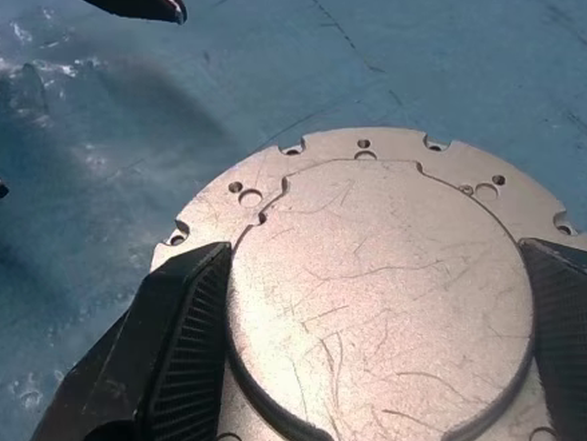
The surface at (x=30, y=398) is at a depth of 13 cm.
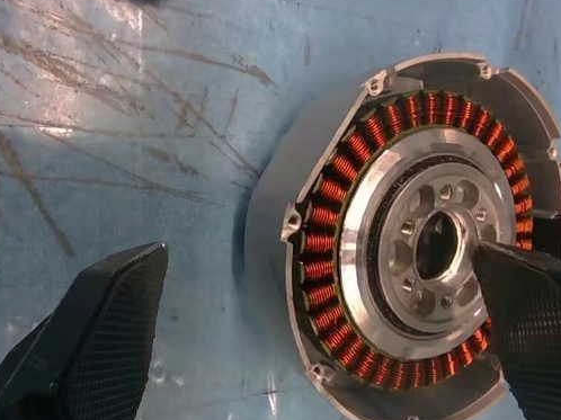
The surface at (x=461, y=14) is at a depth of 15 cm.
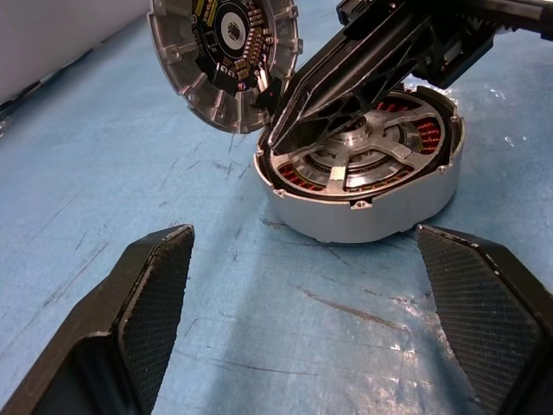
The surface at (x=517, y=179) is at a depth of 16 cm.
